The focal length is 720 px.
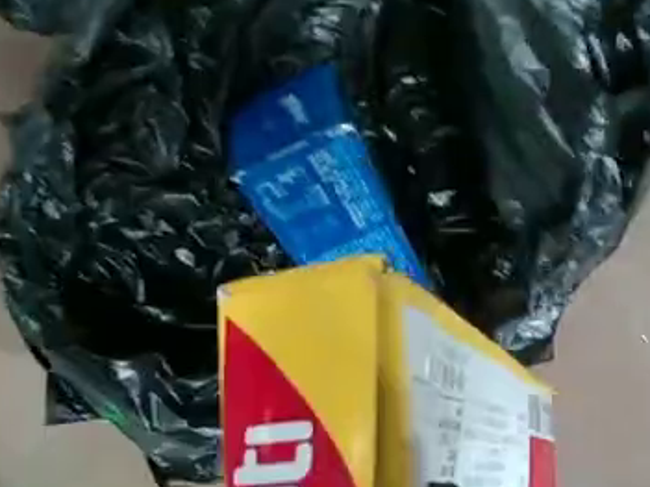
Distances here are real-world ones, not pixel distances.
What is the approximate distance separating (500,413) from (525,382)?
0.032 meters

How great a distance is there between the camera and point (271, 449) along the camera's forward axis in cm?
11.3

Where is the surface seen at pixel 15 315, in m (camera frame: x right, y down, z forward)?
(-0.149, 0.036, 0.363)

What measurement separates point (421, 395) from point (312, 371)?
2.7 cm

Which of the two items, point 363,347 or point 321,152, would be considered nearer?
point 363,347

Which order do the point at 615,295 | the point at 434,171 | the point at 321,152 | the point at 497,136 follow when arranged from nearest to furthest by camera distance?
the point at 497,136 < the point at 321,152 < the point at 434,171 < the point at 615,295

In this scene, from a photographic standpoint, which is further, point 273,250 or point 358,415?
point 273,250

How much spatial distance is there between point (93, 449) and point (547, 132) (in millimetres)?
404

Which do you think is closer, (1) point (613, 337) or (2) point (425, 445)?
(2) point (425, 445)

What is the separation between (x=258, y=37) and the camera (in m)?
0.336

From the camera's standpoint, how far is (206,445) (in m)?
0.408

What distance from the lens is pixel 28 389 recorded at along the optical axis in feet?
1.558

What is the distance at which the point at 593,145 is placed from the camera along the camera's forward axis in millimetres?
292

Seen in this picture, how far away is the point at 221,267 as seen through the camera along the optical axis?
0.420 meters

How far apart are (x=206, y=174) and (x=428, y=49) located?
128 mm

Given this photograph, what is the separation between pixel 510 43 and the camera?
0.885 feet

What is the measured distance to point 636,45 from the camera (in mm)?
287

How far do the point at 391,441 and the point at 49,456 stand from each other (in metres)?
0.475

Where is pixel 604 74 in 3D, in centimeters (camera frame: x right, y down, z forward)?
(11.3, -6.8, 28.4)

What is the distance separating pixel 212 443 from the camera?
0.409 metres

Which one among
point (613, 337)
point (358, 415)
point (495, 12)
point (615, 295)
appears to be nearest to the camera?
point (358, 415)

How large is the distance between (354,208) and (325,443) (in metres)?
0.236

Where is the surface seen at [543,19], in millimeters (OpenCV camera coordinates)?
(82, -84, 268)
